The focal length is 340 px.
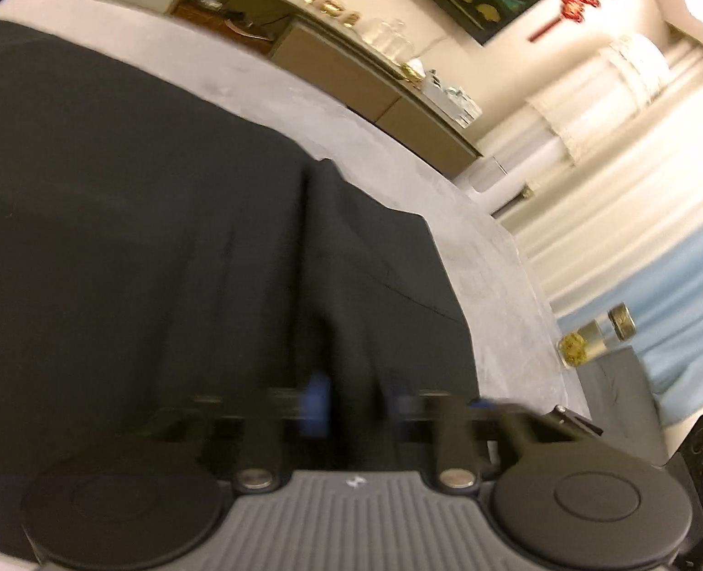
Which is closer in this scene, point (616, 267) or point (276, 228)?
point (276, 228)

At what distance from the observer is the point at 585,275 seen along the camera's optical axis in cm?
154.0

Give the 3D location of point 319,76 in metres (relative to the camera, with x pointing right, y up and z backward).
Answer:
(-0.135, 0.857, -1.213)

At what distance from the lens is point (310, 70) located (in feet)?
3.895

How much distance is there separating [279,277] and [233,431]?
120mm

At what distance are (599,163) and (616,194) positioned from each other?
0.660 feet

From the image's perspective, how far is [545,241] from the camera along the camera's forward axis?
5.681 ft

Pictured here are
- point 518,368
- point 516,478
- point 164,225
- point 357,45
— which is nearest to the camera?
point 516,478

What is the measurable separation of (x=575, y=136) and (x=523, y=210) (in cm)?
57.4

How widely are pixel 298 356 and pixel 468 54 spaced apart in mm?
1914

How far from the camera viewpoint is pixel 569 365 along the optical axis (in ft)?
1.651

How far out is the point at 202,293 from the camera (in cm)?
15.6

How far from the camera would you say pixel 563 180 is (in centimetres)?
163.1

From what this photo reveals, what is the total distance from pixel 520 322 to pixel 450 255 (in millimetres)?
162

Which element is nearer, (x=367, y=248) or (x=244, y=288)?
(x=244, y=288)

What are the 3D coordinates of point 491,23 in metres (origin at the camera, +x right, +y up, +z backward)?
(0.664, 1.292, -1.201)

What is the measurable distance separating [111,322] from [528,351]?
0.459 meters

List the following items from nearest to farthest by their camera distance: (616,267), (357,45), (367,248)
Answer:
1. (367,248)
2. (357,45)
3. (616,267)

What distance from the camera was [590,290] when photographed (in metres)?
1.514

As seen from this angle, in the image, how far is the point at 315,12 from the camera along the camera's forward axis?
1079mm

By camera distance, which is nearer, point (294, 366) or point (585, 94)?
point (294, 366)

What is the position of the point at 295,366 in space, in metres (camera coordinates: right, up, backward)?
(-0.028, -0.040, -0.166)

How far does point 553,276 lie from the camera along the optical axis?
1.683 meters
